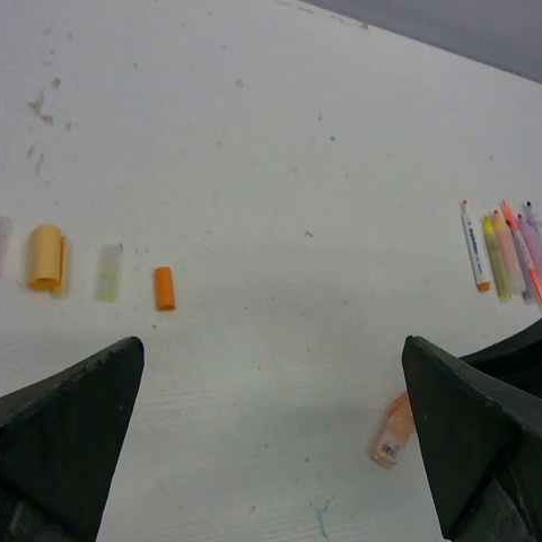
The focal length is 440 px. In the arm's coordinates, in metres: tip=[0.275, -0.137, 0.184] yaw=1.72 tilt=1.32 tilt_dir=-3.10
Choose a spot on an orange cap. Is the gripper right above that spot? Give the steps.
Orange cap: at (162, 276)
Going straight down, the gripper lands at: (184, 417)
Offset right in the image ≈ -0.028 m
Offset up in the image ≈ 0.096 m
Image right, in the arm's axes = (cos(yaw), sin(yaw)) = (cos(1.72), sin(1.72)) = (-0.149, 0.989)
Image up, in the arm's axes = (-sin(yaw), cos(yaw)) = (-0.989, -0.149)
Move = offset right × image right + offset up × image up = -0.028 × (-0.149, 0.989) + 0.096 × (-0.989, -0.149) = (-0.091, -0.042) m
New position = tip + move = (0.275, -0.137) + (-0.091, -0.042) = (0.184, -0.179) m
Distance to move = √((-0.091)² + (-0.042)²) = 0.100 m
Lined up (within 0.02 m)? 0.100 ≥ 0.02, so no
